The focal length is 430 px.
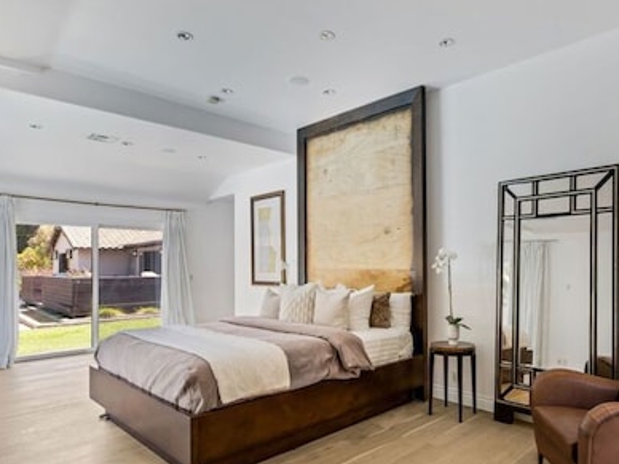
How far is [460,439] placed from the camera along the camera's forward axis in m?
2.99

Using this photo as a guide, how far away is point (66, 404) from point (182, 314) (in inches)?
130

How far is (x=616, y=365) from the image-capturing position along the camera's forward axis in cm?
265

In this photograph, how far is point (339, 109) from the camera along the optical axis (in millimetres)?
4797

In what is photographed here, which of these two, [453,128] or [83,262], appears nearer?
[453,128]

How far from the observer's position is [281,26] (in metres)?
3.23

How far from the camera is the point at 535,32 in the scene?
3.02 metres

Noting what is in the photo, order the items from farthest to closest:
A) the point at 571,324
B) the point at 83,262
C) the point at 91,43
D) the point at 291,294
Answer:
the point at 83,262
the point at 291,294
the point at 91,43
the point at 571,324

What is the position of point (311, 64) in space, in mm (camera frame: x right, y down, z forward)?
(55, -1403, 3778)

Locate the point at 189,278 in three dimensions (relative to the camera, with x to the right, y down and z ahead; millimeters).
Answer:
(-1976, 821, 7849)

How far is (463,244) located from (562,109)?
1376mm

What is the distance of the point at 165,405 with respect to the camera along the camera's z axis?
9.55 ft

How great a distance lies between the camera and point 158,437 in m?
2.97

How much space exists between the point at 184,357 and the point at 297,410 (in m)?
0.84

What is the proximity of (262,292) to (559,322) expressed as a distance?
439 centimetres

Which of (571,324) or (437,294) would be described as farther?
(437,294)

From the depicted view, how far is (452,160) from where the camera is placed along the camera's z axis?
391 cm

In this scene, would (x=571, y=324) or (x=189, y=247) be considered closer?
(x=571, y=324)

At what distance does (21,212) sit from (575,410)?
7175 mm

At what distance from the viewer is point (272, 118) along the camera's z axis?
5220 mm

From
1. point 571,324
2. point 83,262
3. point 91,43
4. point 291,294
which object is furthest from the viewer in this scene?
point 83,262

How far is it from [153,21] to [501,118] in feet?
9.00

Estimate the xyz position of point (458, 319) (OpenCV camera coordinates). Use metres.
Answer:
(1.31, 0.77, 3.55)
